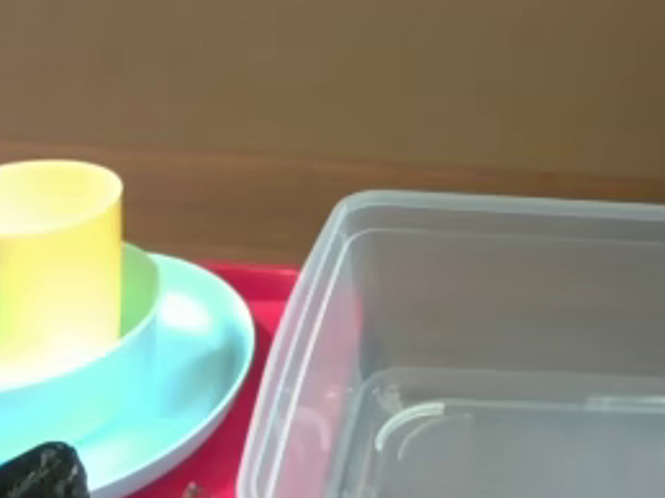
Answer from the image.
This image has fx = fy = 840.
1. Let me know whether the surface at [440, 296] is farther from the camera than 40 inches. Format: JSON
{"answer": false}
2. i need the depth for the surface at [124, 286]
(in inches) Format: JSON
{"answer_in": 15.3}
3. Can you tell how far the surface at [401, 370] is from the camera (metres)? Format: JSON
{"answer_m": 0.380}
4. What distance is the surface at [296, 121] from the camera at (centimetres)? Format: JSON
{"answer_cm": 62.9}
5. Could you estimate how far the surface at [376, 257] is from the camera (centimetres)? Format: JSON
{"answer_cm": 34.7}
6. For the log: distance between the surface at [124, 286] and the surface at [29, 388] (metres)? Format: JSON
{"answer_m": 0.071}
